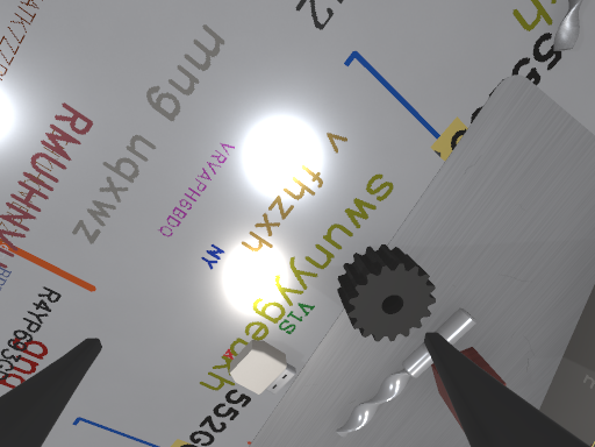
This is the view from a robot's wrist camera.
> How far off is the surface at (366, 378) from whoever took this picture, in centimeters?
20.0 cm
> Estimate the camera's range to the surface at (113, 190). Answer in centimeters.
14.2 cm
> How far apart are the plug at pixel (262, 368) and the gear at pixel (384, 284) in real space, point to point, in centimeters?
8.2 cm
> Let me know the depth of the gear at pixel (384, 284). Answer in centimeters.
15.0 cm
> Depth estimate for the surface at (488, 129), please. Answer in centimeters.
15.4 cm
